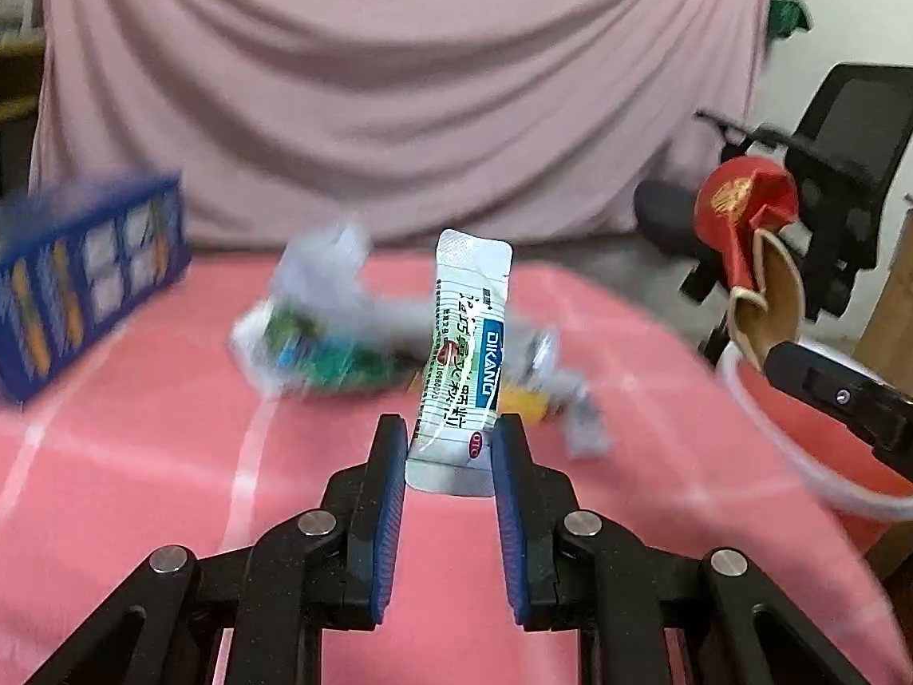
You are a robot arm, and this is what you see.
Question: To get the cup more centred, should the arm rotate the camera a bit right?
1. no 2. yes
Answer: 2

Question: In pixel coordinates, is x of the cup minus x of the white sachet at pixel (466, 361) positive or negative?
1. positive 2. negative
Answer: 1

